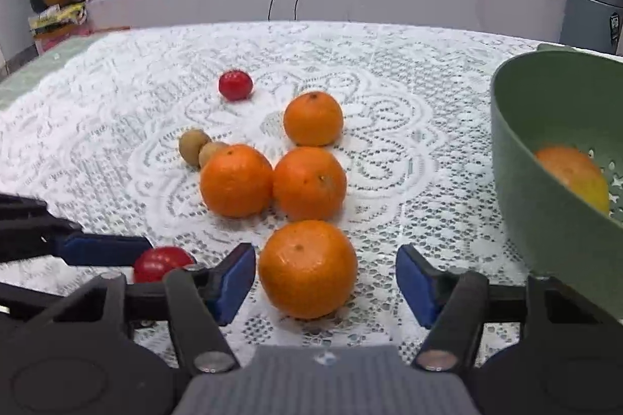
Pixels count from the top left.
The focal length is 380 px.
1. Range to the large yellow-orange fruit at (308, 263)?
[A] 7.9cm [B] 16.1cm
B
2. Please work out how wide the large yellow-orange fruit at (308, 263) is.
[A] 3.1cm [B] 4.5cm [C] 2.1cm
B
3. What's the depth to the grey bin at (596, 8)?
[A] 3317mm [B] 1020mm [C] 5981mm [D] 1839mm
B
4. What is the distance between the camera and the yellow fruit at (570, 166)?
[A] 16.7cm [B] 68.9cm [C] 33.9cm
A
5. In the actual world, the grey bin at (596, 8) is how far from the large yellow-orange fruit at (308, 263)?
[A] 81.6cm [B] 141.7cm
B
